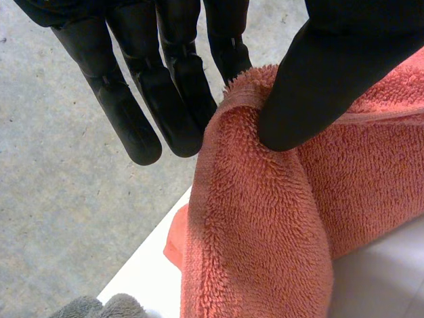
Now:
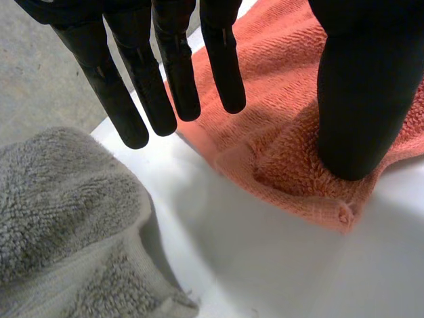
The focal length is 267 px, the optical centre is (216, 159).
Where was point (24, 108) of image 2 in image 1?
[85, 229]
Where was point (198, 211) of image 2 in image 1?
out of view
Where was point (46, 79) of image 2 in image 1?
[103, 202]
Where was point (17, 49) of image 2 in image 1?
[82, 181]
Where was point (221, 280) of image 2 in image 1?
out of view
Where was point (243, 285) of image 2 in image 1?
out of view
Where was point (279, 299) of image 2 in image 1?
out of view
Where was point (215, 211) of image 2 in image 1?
out of view
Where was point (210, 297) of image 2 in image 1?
out of view
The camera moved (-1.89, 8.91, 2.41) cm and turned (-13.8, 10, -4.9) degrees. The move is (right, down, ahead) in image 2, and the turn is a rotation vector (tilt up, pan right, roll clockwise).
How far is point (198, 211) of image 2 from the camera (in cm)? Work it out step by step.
Match in image 1: out of view, so can't triangulate
Estimated depth ~ 16.0 cm
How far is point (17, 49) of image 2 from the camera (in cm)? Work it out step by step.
Match in image 1: (82, 181)
Lens distortion: small
Without the rotation = (82, 181) rotated by (13.8, -10, 4.9) degrees = (16, 100)
Shift in y = 100 - 49 = 51 px
Pixels from centre = 100 - 159 = -59 px
Depth = (focal length * move down - pixels from centre * move ahead) / shift = (267 * 8.91 - (-59) * 2.41) / 51 = (2378.97 - (-142.19)) / 51 = 2521.16 / 51 = 49.4 cm
